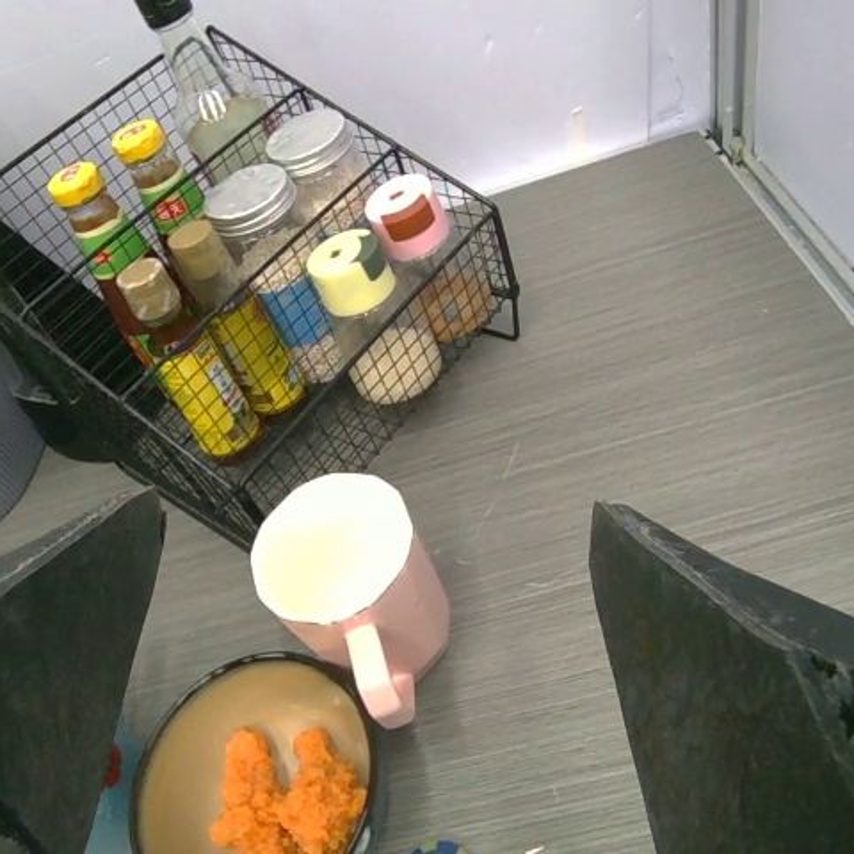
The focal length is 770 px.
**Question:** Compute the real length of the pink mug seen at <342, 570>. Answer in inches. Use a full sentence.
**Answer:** From one end to the other, the pink mug seen at <342, 570> is roughly 4.4 in.

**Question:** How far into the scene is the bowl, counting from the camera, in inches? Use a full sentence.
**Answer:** The camera depth at the bowl is 15.9 in.

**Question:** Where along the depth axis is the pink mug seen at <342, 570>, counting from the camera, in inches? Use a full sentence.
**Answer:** The camera sees the pink mug seen at <342, 570> at a depth of 14.1 in.

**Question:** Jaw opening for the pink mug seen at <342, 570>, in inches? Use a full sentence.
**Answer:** The pink mug seen at <342, 570> is roughly 2.8 in across.

